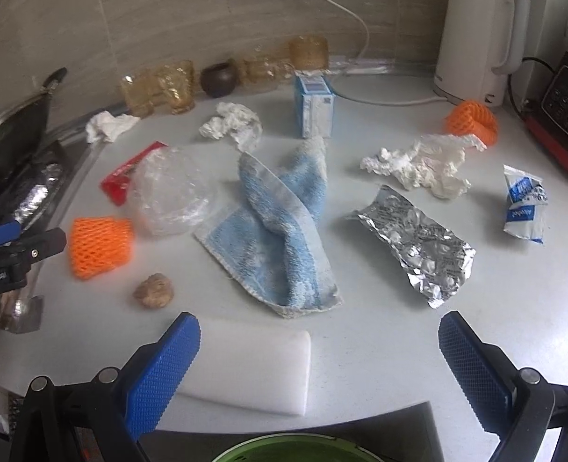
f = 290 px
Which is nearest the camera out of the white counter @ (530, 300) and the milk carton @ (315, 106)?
white counter

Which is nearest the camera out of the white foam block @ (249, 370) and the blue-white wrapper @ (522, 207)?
white foam block

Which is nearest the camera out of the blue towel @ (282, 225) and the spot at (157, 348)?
spot at (157, 348)

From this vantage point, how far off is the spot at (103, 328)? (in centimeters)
22.0

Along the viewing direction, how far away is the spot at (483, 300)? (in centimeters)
19.2

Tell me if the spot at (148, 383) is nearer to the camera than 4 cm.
No

